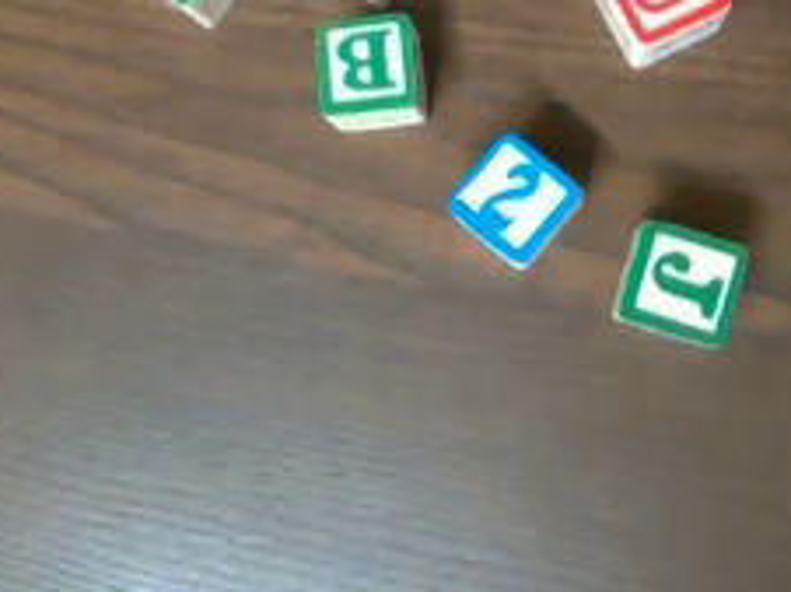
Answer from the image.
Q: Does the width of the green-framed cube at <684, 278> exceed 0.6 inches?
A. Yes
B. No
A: A. Yes
